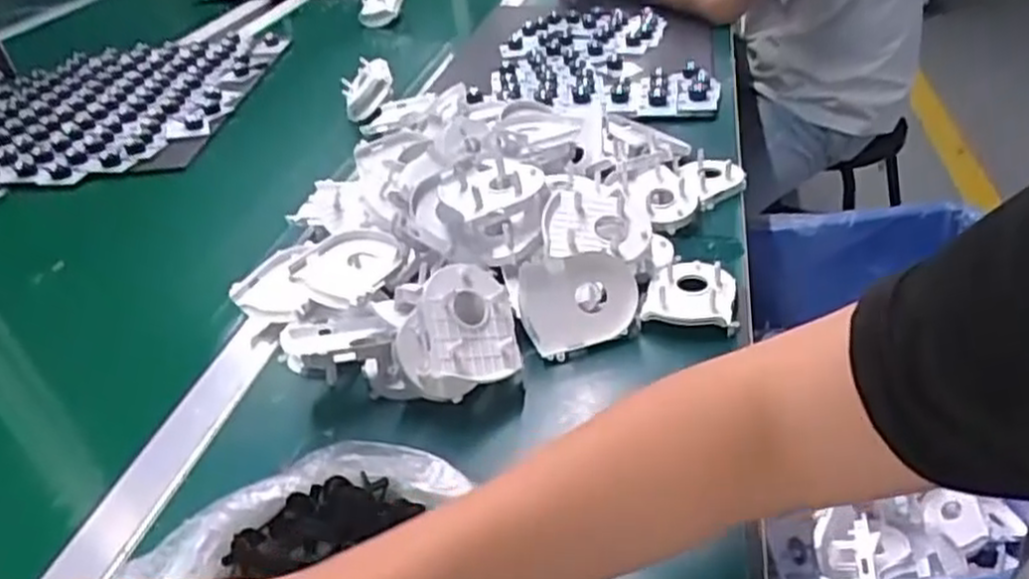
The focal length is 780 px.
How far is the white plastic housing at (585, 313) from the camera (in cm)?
56.1
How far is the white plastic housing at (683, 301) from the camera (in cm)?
58.6
